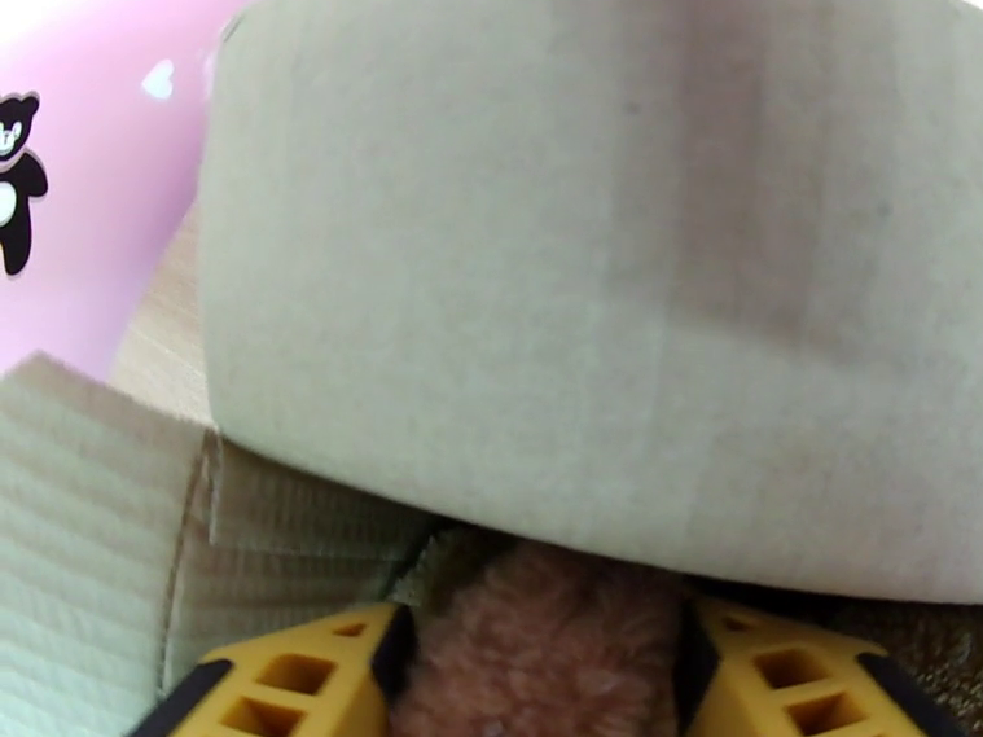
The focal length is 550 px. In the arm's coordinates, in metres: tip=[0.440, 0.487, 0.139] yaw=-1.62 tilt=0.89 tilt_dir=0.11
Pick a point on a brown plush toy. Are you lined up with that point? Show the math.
Brown plush toy: at (551, 599)
Where the gripper would land, going straight down: (548, 627)
Offset right in the image ~ 0.004 m
Offset up in the image ~ 0.006 m
Image right, in the arm's axes = (cos(yaw), sin(yaw)) = (cos(-1.62), sin(-1.62)) = (-0.049, -0.999)
Image up, in the arm's axes = (-sin(yaw), cos(yaw)) = (0.999, -0.049)
Move = offset right * image right + offset up * image up = 0.004 * (-0.049, -0.999) + 0.006 * (0.999, -0.049) = (0.006, -0.004) m
Target = tip + move = (0.440, 0.487) + (0.006, -0.004) = (0.446, 0.483) m
Distance to move = sqrt(0.006**2 + (-0.004)**2) = 0.007 m
Lined up (within 0.02 m)? 0.007 < 0.02, so yes
